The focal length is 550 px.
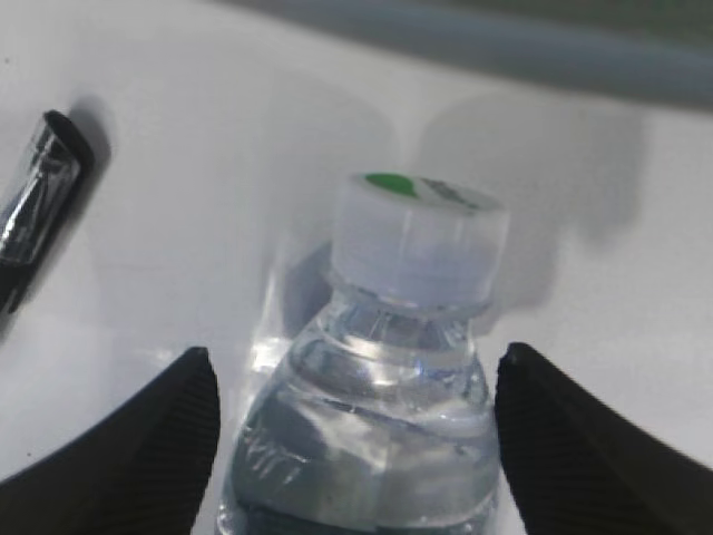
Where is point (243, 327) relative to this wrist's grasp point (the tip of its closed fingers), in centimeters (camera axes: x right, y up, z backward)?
(-2.9, 0.5, -2.1)

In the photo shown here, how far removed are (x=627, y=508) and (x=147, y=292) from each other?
0.376ft

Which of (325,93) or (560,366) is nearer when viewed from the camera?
(325,93)

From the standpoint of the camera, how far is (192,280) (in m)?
0.139

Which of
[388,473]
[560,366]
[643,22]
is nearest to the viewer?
[388,473]

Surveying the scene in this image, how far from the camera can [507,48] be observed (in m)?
0.122

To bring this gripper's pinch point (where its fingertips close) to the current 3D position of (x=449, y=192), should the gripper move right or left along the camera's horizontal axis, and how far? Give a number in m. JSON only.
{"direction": "right", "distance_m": 0.023}

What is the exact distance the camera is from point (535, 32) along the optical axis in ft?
0.396

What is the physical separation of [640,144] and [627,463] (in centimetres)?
8.1

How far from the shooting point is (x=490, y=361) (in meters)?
0.145

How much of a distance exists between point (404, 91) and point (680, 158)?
0.066m

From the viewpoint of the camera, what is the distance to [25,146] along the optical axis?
0.422 ft

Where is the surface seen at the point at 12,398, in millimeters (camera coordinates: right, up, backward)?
(-93, -41, -149)

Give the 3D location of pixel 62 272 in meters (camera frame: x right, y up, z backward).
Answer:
(-0.074, -0.006, -0.138)

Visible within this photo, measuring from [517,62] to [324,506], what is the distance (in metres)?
0.100

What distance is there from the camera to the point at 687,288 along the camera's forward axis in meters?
0.139

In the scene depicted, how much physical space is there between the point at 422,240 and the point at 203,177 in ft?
0.212

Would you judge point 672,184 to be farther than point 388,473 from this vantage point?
Yes

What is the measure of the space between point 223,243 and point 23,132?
0.052 meters

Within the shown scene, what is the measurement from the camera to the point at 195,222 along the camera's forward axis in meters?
0.134

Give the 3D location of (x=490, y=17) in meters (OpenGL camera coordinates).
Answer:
(0.029, 0.050, -0.120)

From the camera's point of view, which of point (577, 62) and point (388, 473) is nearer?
point (388, 473)

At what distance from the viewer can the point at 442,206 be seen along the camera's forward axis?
0.092 meters

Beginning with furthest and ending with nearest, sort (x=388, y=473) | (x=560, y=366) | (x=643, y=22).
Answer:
(x=560, y=366), (x=643, y=22), (x=388, y=473)

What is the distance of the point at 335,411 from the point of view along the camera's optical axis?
0.333 ft

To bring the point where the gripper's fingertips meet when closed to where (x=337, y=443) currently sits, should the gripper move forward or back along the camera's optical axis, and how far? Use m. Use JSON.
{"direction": "back", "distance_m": 0.021}

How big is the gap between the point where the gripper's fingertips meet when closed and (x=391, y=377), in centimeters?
2.1
